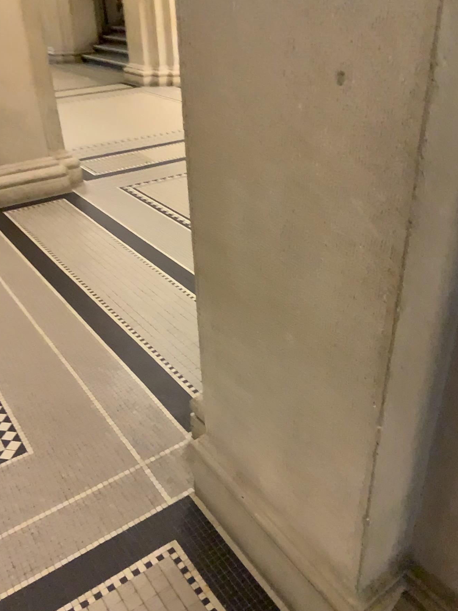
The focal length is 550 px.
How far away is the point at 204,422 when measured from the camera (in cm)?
166

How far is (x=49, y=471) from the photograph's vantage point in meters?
1.94

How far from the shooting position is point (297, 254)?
40.7 inches

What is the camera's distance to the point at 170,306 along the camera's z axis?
2895 millimetres

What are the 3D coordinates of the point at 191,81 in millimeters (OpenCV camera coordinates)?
(-79, -465, 1129)

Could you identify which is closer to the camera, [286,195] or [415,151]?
[415,151]

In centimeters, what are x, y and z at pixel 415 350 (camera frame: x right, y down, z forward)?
(33, 8, 97)

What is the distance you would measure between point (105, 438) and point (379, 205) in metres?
1.58

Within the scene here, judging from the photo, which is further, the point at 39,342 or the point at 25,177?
the point at 25,177

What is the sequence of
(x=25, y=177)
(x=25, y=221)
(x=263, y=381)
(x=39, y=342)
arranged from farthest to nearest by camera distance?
(x=25, y=177) → (x=25, y=221) → (x=39, y=342) → (x=263, y=381)

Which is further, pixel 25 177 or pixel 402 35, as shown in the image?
pixel 25 177

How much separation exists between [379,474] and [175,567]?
80cm

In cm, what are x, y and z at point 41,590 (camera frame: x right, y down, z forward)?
(-53, 80, 156)

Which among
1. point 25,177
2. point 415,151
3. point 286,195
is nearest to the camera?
point 415,151

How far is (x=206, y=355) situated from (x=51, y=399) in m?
1.07

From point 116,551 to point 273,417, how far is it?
0.74 m

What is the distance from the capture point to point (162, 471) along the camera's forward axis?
194cm

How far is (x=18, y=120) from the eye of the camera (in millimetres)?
4197

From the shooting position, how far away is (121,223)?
3924 mm

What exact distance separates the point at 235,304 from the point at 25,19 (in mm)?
3715

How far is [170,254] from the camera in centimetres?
349

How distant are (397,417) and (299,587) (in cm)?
63

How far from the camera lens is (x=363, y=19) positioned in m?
0.74
